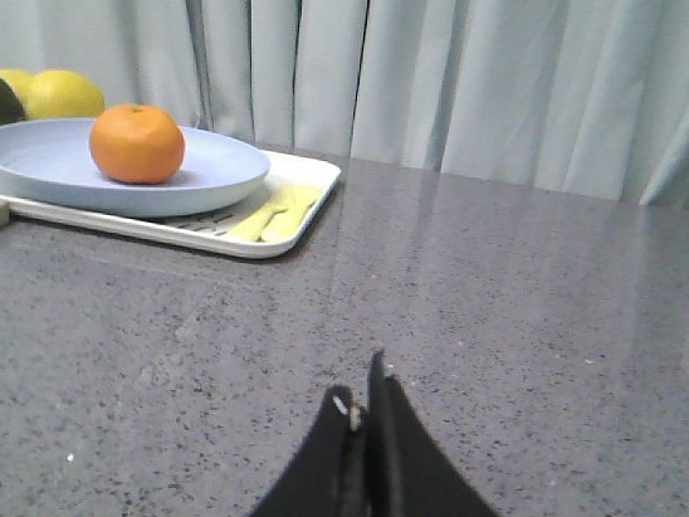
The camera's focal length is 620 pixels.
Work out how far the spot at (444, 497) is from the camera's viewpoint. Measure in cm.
Looks like 8 cm.
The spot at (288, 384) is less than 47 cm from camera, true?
yep
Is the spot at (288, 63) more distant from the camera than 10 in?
yep
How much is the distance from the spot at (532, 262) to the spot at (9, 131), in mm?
I'd say 447 mm.
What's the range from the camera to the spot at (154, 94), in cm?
Maybe 78 cm.
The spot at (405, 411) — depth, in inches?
The camera is 4 in from the spot at (405, 411).
